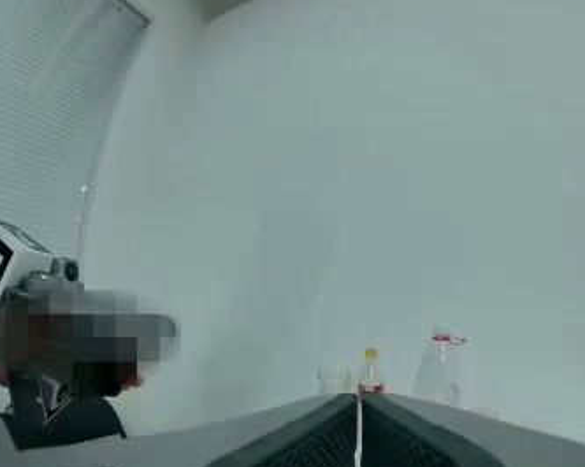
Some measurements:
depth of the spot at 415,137 Approx. 66 centimeters
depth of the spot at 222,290 Approx. 88 centimeters
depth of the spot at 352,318 Approx. 64 centimeters
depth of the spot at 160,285 Approx. 105 centimeters
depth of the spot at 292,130 Approx. 88 centimeters
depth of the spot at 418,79 Approx. 69 centimeters
